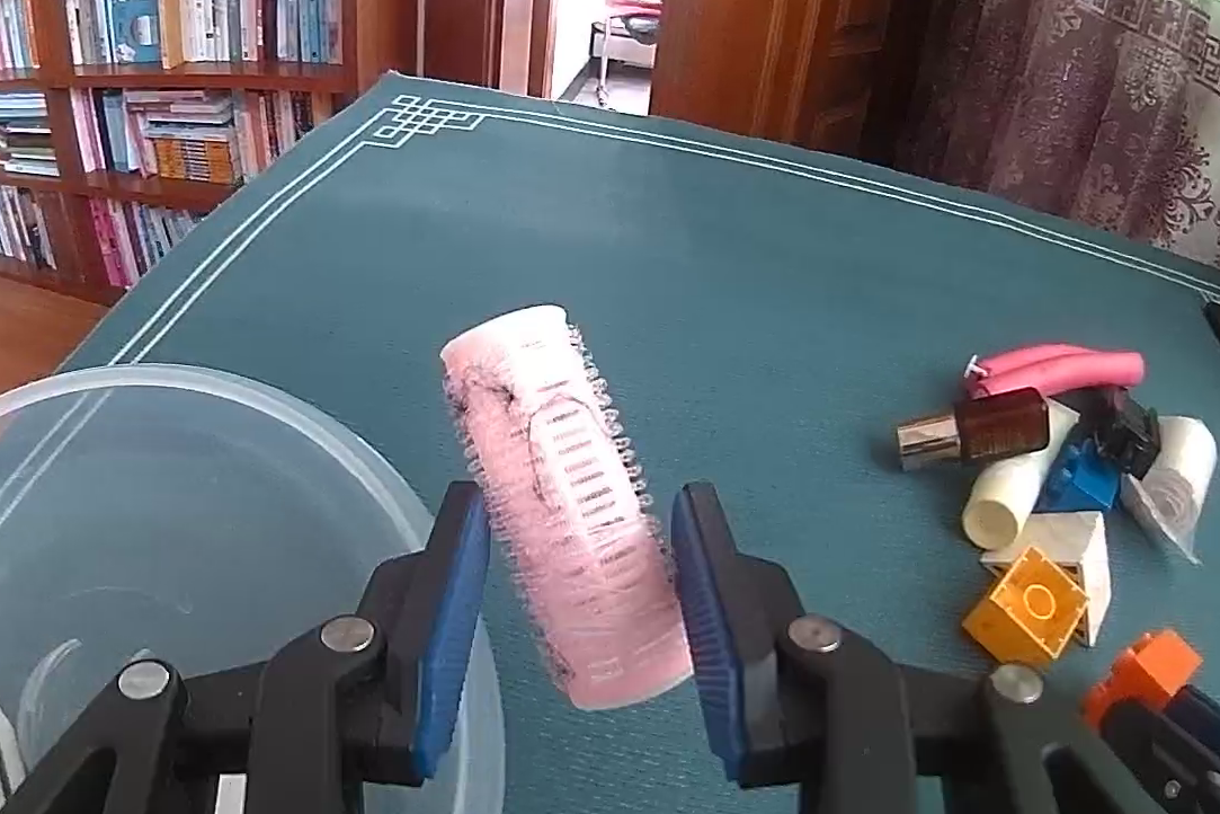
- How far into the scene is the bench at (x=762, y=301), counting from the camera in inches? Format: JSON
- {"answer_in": 12.4}
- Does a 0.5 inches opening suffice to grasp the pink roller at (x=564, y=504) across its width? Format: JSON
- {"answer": false}
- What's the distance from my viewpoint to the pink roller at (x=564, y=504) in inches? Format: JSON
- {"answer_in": 4.5}
